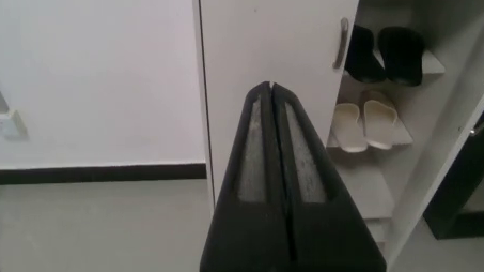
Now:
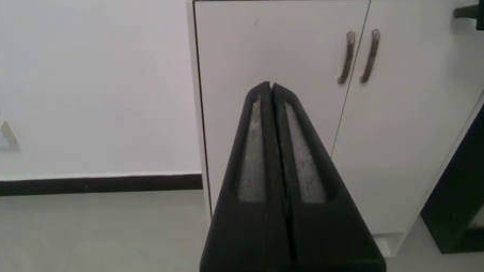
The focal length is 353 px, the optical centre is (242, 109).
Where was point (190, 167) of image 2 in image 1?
[195, 156]
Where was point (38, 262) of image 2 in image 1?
[48, 247]
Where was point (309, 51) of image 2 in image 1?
[306, 38]
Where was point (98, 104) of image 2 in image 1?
[106, 94]
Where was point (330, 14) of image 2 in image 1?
[325, 2]
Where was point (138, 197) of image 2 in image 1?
[143, 186]
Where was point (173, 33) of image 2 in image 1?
[178, 25]
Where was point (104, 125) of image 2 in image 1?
[111, 115]
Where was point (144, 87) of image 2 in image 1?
[150, 77]
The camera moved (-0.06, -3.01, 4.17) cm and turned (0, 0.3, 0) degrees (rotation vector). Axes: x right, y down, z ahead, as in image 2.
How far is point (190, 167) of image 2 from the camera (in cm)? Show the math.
Match in image 1: (195, 156)
Lens distortion: small
Without the rotation = (195, 156) rotated by (0, -0.3, 0) degrees = (193, 156)
Disparity in y = 156 - 167 = -11 px
Pixels from centre = 156 - 109 = 47 px
Depth = (focal length · move down - pixels from centre · move ahead) / disparity = (353 · (-3.01) - 47 · 4.17) / (-11) = (-1062.53 - 195.99) / (-11) = -1258.52 / (-11) = 114.4 cm
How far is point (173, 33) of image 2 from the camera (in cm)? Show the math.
Match in image 1: (178, 25)
Lens distortion: small
Without the rotation = (178, 25) rotated by (0, -0.3, 0) degrees = (176, 25)
Disparity in y = 25 - 33 = -8 px, too small to triangulate
Depth by eye ≈ 85.1 cm
